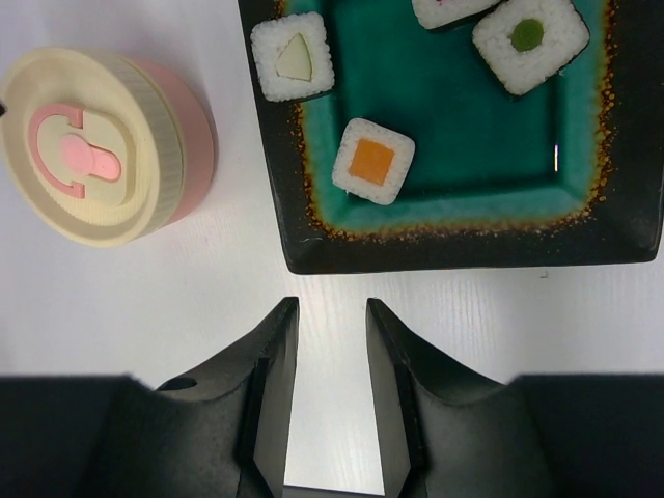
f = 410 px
How wide do my fingers need to spread to hold the orange-centred square?
About 20 mm across.
